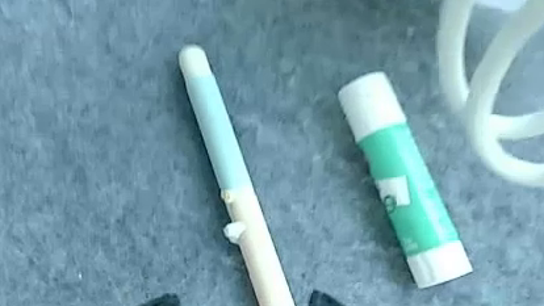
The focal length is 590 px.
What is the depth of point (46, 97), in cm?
23.8
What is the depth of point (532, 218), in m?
0.231
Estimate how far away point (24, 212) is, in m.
0.227
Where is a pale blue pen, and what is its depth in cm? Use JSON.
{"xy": [247, 230], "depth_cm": 21.7}
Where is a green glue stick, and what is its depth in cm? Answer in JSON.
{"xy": [436, 258], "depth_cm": 20.9}
